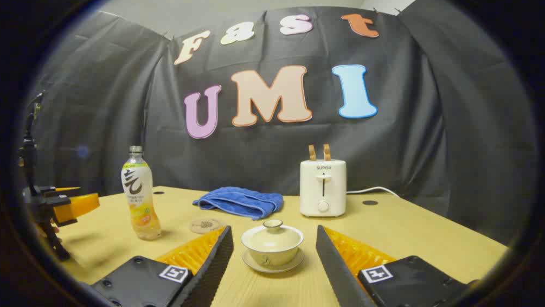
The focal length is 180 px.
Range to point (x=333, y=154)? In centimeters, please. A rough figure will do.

Approximately 74 cm.

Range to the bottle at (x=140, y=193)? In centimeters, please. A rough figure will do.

Approximately 26 cm.

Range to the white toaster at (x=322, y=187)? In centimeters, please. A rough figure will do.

Approximately 44 cm.

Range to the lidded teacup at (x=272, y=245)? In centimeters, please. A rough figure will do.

Approximately 20 cm.

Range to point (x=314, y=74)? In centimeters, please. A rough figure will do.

Approximately 79 cm.

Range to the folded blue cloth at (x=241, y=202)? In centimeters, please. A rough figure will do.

Approximately 50 cm.

